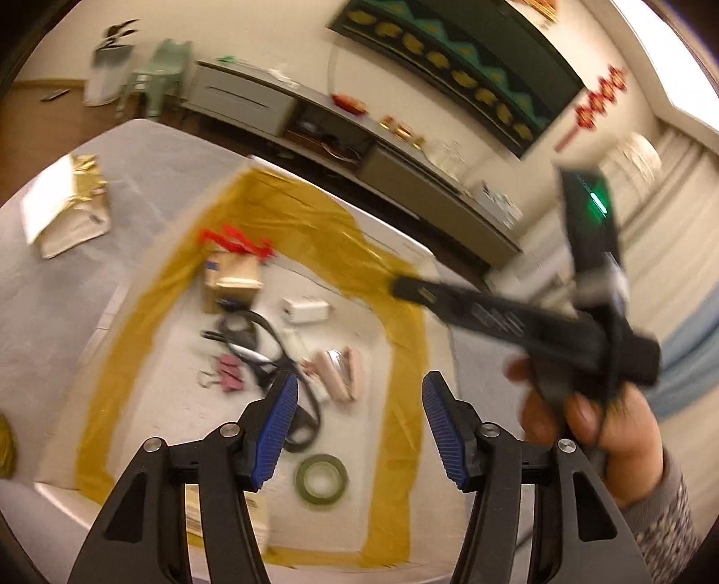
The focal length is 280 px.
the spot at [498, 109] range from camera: 1.17 m
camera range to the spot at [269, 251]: 0.29 m
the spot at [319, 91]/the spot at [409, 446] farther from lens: The spot at [319, 91]
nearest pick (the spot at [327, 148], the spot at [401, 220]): The spot at [327, 148]
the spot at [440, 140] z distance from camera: 1.45 m
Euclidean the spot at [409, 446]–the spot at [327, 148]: 1.47 m
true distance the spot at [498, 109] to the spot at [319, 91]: 1.06 m
